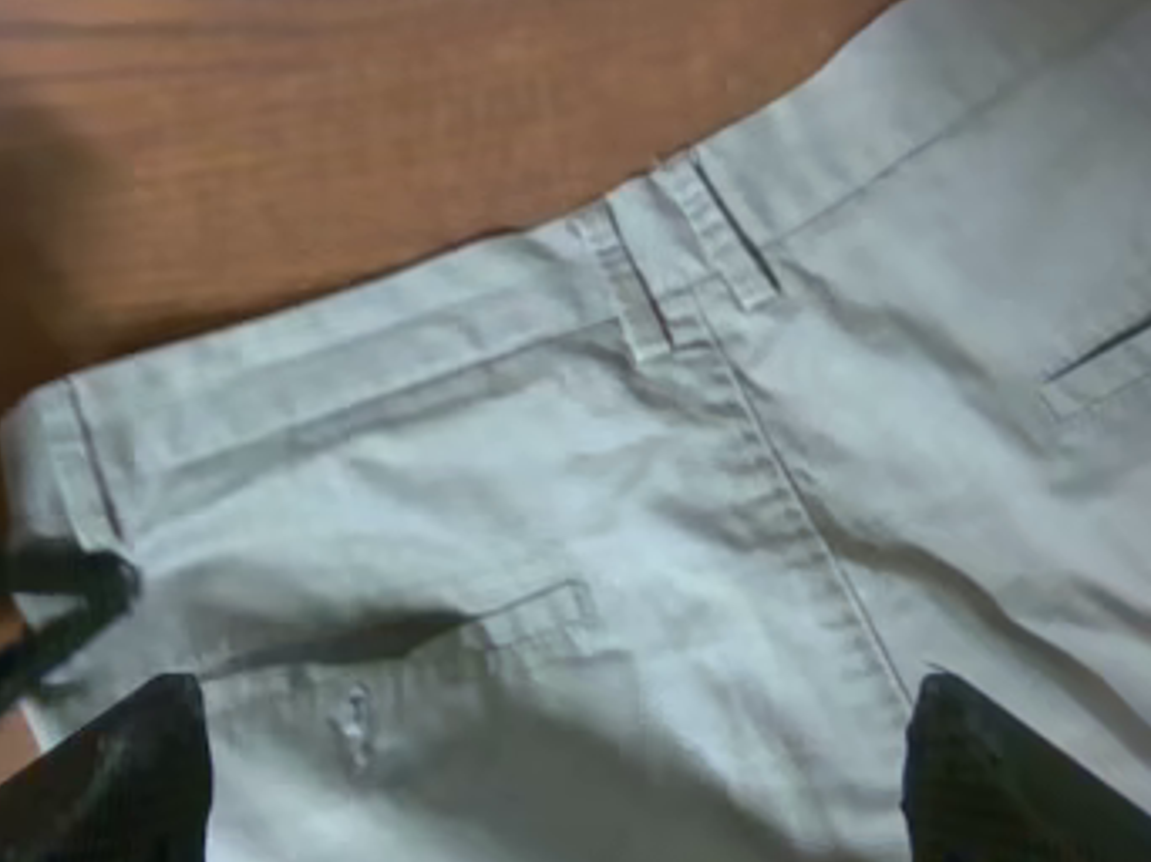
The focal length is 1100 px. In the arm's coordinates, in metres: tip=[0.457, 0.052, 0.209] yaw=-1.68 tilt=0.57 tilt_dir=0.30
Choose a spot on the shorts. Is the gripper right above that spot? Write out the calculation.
Shorts: at (1078, 378)
Spot straight below the gripper: (751, 558)
Error right in the image ≈ 0.086 m
Error up in the image ≈ 0.049 m
Image right, in the arm's axes = (cos(yaw), sin(yaw)) = (cos(-1.68), sin(-1.68)) = (-0.109, -0.994)
Image up, in the arm's axes = (-sin(yaw), cos(yaw)) = (0.994, -0.109)
Move = error right × image right + error up × image up = 0.086 × (-0.109, -0.994) + 0.049 × (0.994, -0.109) = (0.039, -0.091) m
Target = tip + move = (0.457, 0.052) + (0.039, -0.091) = (0.496, -0.039) m
Distance to move = √(0.039² + (-0.091)²) = 0.099 m
Lined up (within 0.02 m)? 0.099 ≥ 0.02, so no
